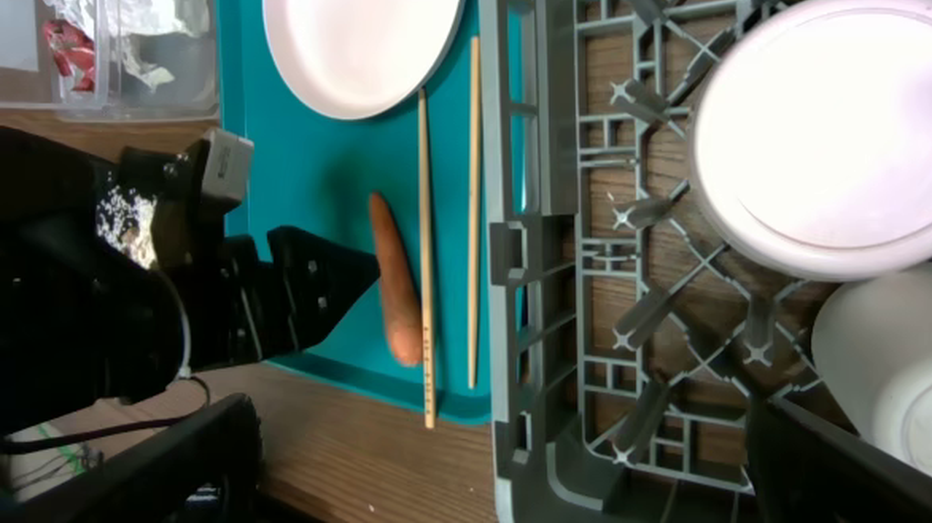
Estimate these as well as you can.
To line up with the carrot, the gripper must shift left.
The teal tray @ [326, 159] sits 14.3 inches from the gripper's fingertips.
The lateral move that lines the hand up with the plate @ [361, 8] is 4.2 inches to the left.
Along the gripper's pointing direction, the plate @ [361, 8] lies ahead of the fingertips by 13.5 inches.
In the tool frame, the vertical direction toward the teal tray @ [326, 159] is down.
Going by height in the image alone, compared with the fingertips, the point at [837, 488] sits lower.
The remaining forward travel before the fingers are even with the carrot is 9.4 inches.
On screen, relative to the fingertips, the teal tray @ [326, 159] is higher.
